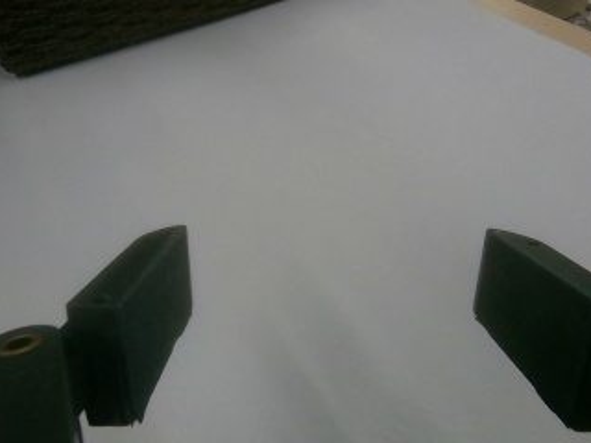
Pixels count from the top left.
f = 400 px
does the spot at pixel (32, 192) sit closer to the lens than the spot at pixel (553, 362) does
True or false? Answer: False
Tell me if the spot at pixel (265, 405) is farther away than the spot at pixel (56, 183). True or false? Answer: False
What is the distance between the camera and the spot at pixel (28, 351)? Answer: 0.061 m
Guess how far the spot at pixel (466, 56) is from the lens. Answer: 0.360 m
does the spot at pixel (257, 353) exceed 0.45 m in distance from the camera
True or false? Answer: False
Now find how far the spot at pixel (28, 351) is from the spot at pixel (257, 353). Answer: 0.139 m
